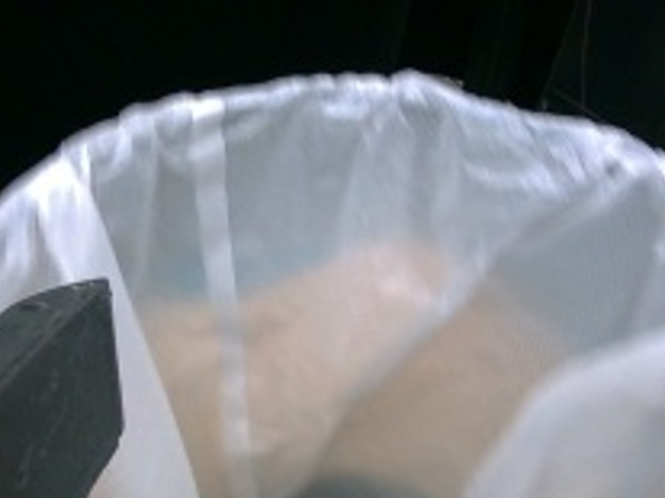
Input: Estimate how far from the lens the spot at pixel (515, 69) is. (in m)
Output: 1.630 meters
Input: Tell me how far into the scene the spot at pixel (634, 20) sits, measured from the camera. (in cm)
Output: 145.8 centimeters
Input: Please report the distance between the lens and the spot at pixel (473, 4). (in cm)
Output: 157.4 centimeters
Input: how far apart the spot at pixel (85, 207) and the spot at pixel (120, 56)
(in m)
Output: 0.951 meters
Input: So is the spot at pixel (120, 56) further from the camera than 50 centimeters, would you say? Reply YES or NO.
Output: YES
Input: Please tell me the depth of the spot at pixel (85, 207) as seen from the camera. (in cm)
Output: 21.8 centimeters
